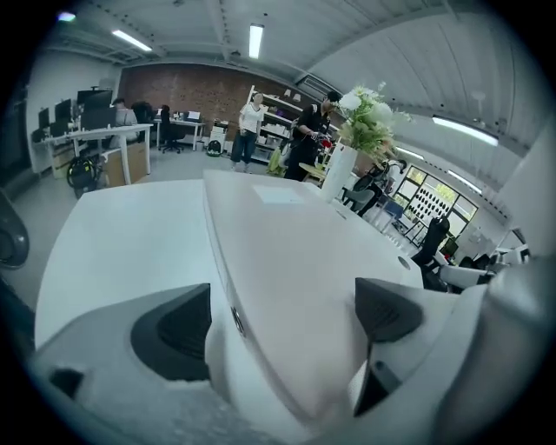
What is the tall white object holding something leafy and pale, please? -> It is a vase with flowers in it.
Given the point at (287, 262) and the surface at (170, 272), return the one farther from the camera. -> the point at (287, 262)
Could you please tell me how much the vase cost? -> Sorry, the photo can't show that.
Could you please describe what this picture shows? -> A fisheye view from a gripper shows a white tabletop in a bright office, with several people, desks with monitors, and a brick wall in the background.
